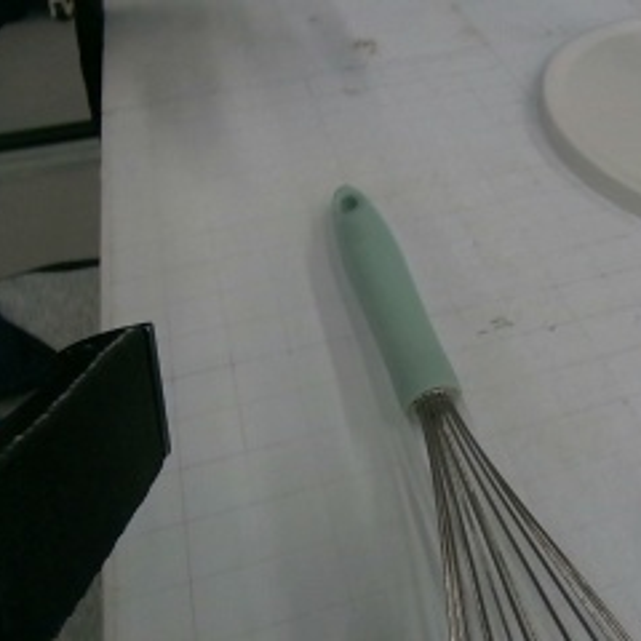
Question: If a visual-servo error is the handle at pixel (417, 367)'s pixel position minus the whisk at pixel (519, 594)'s, does the x part of that error point left or right? Return JSON.
Answer: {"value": "left"}

Question: In a left-to-right mirrored copy of this picture, which half holds the whisk at pixel (519, 594): left or right? Return JSON.
Answer: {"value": "left"}

